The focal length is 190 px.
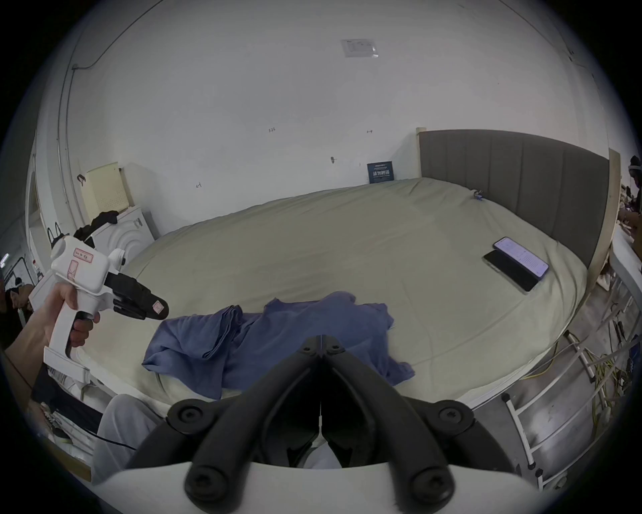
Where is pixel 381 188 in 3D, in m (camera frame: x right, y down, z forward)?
(0.313, -0.360, 0.917)

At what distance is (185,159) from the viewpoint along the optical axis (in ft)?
3.423

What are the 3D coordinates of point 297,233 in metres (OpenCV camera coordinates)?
(-0.077, -0.080, 0.615)

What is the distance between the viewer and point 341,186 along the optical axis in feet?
3.986

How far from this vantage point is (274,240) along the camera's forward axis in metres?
0.602

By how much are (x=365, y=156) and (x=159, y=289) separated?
129.5 cm

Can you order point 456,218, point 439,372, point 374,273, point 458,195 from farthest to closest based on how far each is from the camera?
point 458,195, point 456,218, point 374,273, point 439,372

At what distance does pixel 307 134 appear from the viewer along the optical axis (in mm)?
1033

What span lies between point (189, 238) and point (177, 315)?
2.244 feet

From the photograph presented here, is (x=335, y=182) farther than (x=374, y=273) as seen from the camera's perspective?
Yes

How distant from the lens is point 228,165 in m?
1.104

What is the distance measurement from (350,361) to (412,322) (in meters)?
0.233

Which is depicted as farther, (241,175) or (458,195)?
(241,175)

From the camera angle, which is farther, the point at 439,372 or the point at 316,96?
the point at 316,96

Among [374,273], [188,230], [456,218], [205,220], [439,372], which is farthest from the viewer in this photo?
[205,220]

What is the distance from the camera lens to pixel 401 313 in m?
0.284

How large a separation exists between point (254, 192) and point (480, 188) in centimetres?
129.3

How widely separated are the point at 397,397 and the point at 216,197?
149.0 centimetres

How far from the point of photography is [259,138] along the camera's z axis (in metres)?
1.029

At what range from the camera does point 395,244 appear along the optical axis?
44.9 centimetres

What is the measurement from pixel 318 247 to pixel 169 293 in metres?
0.479

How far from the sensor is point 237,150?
1.056 meters

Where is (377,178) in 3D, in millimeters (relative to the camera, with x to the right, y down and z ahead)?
(376, -530, 1179)
